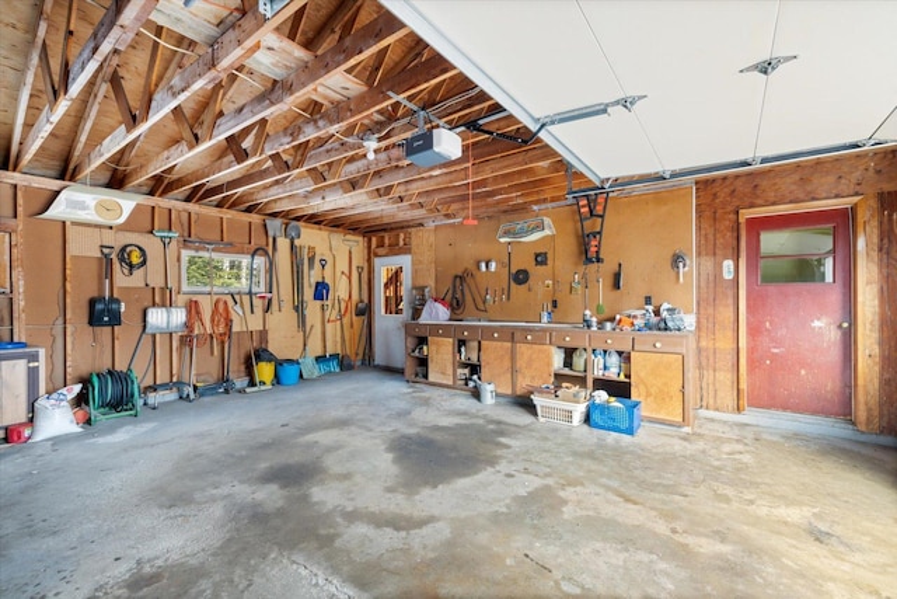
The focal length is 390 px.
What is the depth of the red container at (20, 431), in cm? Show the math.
Endpoints: (5, 433), (31, 433)
Actual size ≈ 25.6 cm
Apparent size = 31 - 5 = 26 px
Distance from the camera = focal length * actual size / apparent size = 390 * 25.6 / 26 = 384.0 cm
